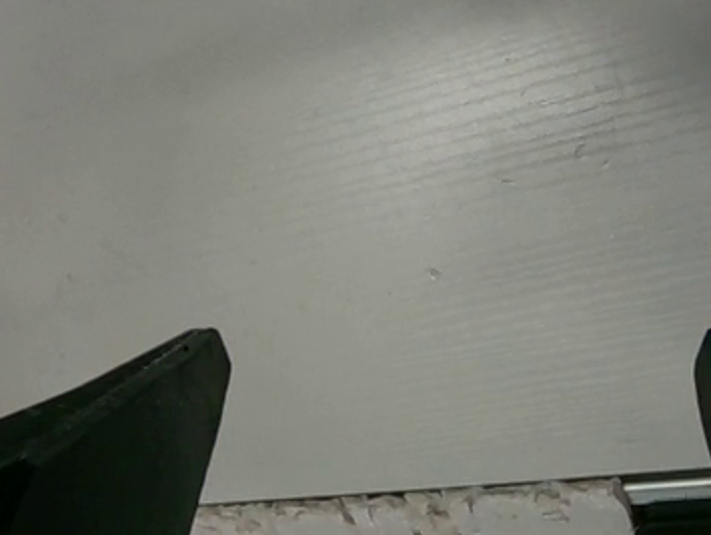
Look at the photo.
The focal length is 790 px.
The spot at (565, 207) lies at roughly 22.1 cm from the camera.
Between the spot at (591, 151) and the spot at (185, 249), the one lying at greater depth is the spot at (185, 249).
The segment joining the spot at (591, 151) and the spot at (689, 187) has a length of 2.8 cm.
